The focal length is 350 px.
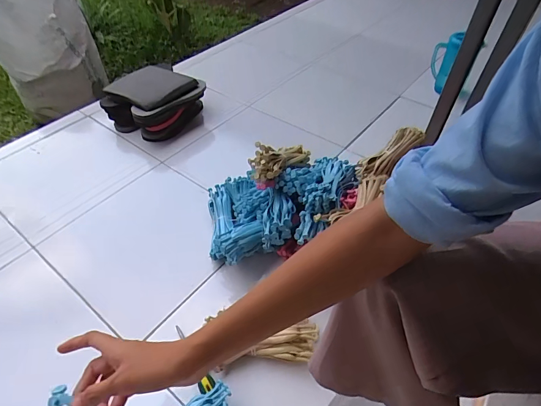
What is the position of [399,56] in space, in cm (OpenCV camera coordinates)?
(60.3, -68.6, 165.2)

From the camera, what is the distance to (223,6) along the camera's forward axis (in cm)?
250.9

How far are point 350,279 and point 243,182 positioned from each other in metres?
0.548

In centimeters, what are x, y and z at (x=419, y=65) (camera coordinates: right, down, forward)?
(72.5, -66.9, 171.8)

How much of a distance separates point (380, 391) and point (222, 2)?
9.004ft

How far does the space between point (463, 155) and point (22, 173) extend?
3.737 feet

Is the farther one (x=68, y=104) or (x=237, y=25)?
(x=237, y=25)

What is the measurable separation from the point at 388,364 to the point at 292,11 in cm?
164.9

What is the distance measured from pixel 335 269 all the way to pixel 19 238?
32.86 inches

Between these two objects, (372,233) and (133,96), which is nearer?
(372,233)

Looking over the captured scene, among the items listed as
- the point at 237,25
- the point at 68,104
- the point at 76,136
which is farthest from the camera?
the point at 237,25

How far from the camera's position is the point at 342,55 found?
144.5 centimetres

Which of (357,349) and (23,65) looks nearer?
(357,349)

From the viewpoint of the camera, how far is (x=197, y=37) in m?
2.122

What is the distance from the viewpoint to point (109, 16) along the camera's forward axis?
6.289 feet

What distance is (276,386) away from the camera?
0.610m

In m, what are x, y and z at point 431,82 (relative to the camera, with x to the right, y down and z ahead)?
(0.548, -0.413, 1.205)

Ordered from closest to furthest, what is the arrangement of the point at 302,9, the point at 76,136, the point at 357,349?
the point at 357,349, the point at 76,136, the point at 302,9

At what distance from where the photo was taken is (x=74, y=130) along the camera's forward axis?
3.798 ft

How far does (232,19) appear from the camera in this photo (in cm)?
235.5

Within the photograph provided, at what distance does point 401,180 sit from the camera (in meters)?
0.284

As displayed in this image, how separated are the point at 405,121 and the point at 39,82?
4.224 feet

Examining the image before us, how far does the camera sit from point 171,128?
1.072m
